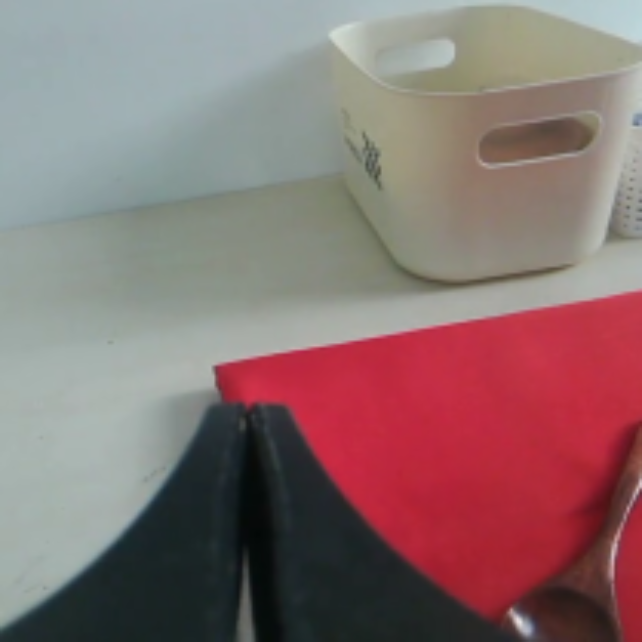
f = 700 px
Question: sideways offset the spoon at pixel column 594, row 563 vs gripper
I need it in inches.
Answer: right 5.6

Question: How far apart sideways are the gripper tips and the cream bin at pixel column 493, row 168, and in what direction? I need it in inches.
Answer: right 6.2

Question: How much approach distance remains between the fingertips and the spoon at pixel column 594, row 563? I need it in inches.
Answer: 5.2

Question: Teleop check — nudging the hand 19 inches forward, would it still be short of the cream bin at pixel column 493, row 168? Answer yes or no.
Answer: No.

